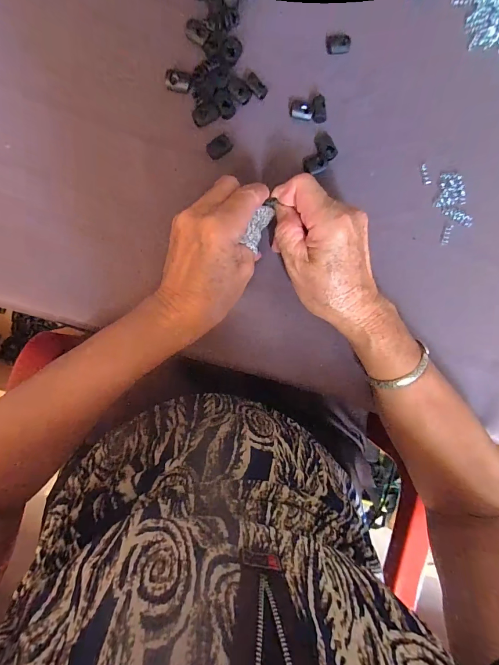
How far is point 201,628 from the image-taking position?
0.541 ft

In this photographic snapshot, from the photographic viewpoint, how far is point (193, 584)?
0.18m

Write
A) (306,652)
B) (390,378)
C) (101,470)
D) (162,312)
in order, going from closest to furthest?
(306,652) → (162,312) → (390,378) → (101,470)

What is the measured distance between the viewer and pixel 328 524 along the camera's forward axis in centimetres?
26.7

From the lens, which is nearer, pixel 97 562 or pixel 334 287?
pixel 97 562

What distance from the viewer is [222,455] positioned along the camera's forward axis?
0.28 meters

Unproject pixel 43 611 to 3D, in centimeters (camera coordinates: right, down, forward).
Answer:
(-10.7, 14.5, 17.3)

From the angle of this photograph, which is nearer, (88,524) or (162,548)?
(162,548)

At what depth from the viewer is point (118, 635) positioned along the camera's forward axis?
0.15 meters

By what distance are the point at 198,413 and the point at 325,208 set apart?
0.21 meters

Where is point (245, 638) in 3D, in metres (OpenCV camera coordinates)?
(-0.002, 0.151, 0.164)

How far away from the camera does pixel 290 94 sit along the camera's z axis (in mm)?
304

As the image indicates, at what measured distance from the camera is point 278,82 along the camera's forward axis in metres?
0.30

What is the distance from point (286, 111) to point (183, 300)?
203 millimetres

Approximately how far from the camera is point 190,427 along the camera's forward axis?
30.5cm

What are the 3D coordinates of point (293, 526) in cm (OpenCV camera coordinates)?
(3.3, 14.8, 25.4)

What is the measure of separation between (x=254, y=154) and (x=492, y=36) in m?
0.27

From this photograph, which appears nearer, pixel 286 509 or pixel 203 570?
pixel 203 570

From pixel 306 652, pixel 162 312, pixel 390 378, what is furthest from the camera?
pixel 390 378

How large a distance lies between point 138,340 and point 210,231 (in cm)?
9.1

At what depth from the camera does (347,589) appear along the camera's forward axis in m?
0.21

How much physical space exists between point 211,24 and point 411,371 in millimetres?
337

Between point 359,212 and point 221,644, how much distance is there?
270 mm
